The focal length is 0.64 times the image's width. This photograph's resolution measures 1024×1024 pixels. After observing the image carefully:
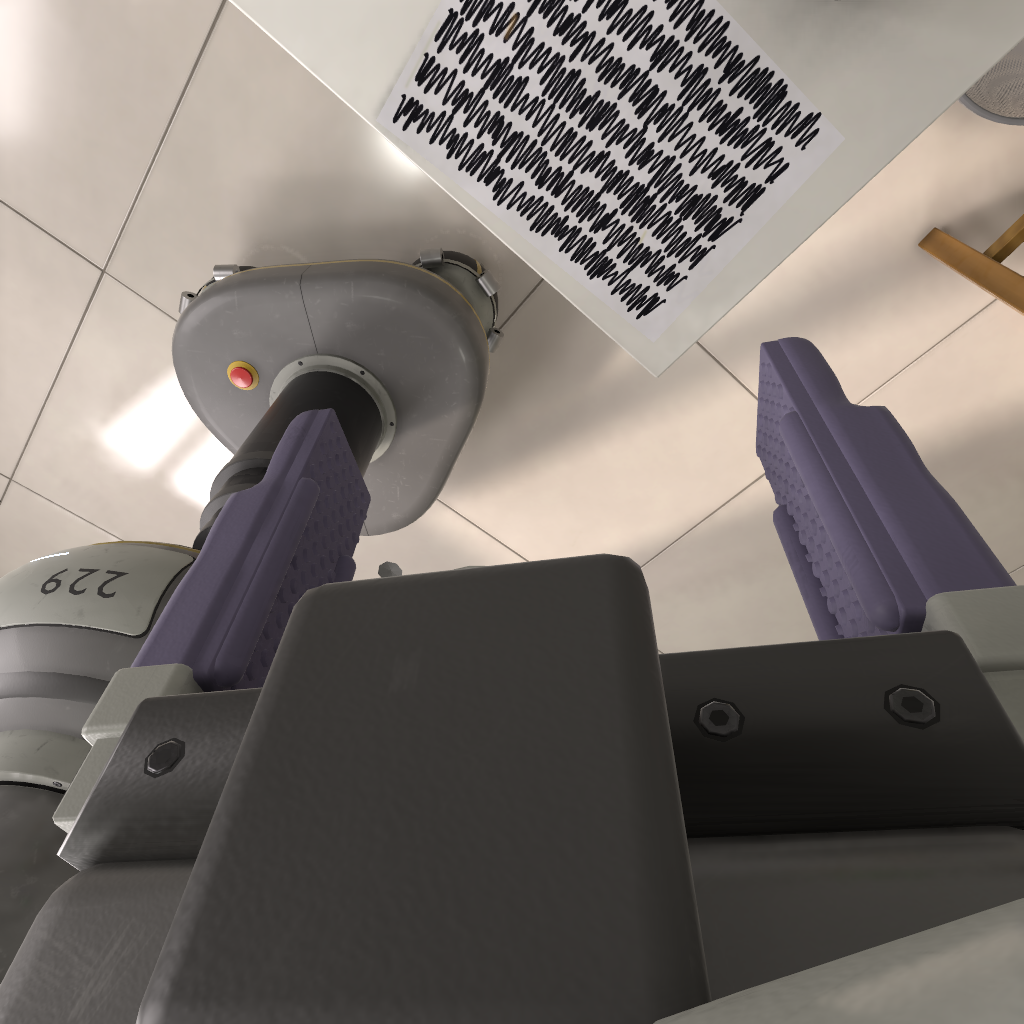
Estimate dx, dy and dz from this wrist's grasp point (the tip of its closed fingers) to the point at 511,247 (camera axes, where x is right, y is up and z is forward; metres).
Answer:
(-0.008, 0.142, 0.252)

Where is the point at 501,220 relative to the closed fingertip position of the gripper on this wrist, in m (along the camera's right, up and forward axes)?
(-0.014, 0.154, 0.243)

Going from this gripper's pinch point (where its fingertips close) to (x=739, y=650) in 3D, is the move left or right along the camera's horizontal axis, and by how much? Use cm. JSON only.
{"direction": "right", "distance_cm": 1.7}

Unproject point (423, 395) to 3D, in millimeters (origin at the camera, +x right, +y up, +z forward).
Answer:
(-135, 177, 1018)

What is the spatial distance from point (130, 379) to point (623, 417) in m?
0.977

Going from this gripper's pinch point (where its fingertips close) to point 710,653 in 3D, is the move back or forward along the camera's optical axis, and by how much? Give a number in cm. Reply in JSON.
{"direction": "back", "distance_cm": 8.4}

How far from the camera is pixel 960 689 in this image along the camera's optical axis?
6.4cm

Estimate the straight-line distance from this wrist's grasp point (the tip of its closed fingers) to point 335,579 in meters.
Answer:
0.059

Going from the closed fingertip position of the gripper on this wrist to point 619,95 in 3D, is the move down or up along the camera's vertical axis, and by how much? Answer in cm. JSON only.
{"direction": "up", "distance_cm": 20.3}

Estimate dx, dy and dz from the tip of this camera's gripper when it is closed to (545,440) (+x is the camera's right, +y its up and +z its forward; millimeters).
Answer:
(60, 125, 1194)

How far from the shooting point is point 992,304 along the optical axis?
3.742ft

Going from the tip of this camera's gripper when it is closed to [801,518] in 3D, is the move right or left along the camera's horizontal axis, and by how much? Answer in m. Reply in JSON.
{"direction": "right", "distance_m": 0.045}

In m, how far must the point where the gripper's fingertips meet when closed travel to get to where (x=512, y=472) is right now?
1.246

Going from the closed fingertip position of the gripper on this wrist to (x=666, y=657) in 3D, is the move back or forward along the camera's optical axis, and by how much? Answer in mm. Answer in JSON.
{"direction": "back", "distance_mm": 84}

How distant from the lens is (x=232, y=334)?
3.206ft

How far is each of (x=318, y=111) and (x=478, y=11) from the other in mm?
827

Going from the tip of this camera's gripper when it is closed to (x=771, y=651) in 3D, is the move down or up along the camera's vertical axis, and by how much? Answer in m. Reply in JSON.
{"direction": "down", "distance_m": 0.035}

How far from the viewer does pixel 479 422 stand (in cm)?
133.5

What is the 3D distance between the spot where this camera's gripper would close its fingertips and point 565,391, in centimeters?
115.1

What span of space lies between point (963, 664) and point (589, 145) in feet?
1.240
